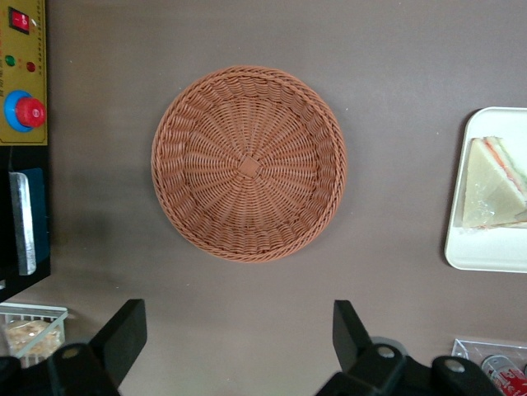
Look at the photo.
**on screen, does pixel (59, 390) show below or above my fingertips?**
Below.

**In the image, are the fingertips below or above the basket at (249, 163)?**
Below.

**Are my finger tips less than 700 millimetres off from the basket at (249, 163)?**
Yes.

